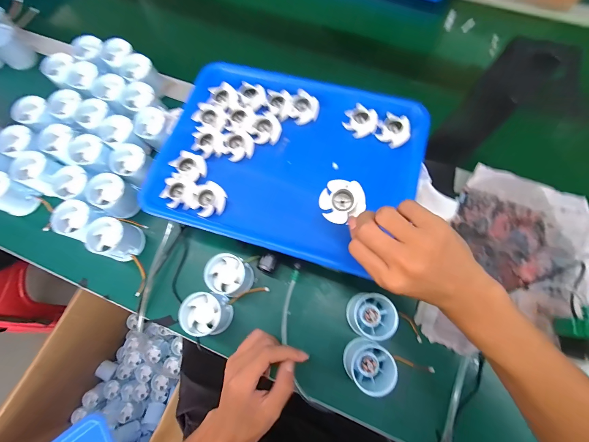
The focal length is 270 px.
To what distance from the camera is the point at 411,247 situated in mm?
210

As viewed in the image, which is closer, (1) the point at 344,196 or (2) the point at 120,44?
(1) the point at 344,196

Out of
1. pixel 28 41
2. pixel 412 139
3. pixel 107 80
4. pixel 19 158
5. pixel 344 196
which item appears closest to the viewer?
pixel 344 196

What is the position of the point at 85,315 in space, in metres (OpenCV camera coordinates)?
(-0.585, 0.265, 0.749)

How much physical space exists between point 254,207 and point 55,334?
27.87 inches

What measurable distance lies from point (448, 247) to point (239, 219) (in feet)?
0.825

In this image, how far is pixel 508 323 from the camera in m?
0.226

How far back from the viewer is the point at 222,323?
36.4cm

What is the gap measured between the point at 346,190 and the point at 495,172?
11.02 inches

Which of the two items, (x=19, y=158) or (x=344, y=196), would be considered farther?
(x=19, y=158)

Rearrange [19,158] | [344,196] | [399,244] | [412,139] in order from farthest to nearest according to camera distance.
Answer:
[19,158] → [412,139] → [344,196] → [399,244]

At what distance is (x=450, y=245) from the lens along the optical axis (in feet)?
0.709

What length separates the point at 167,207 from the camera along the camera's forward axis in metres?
0.352

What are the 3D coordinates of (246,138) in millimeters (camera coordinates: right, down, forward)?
(-66, -113, 367)

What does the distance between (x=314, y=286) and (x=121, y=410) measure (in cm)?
90.2

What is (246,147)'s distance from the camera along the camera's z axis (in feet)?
1.201

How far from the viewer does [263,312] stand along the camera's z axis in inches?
14.95

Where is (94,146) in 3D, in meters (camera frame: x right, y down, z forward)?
(-0.328, -0.122, 0.438)

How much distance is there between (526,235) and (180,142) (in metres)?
0.516

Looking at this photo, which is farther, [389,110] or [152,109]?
[152,109]

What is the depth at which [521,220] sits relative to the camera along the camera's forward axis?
395 mm

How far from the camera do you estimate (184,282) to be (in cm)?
39.5

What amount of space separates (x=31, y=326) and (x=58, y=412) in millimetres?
270
